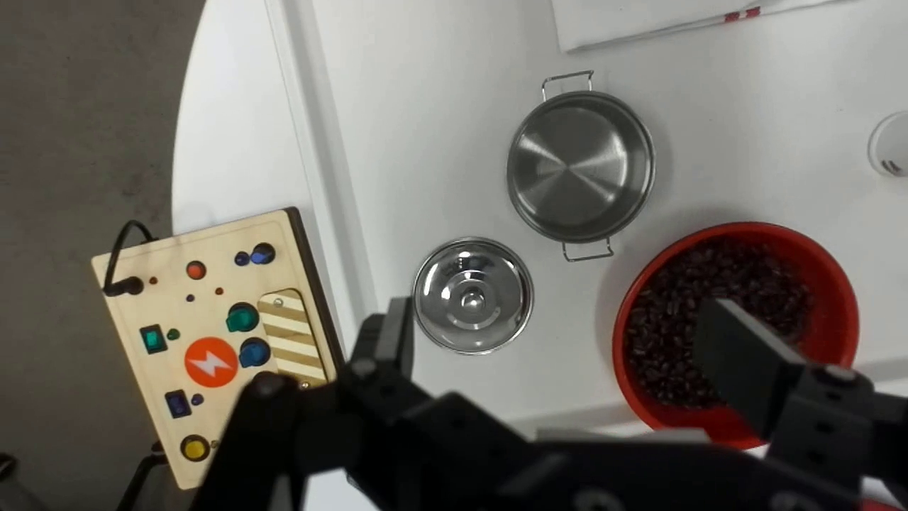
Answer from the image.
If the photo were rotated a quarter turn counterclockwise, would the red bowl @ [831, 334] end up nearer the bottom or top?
Top.

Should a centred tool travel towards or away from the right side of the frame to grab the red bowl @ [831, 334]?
Towards.

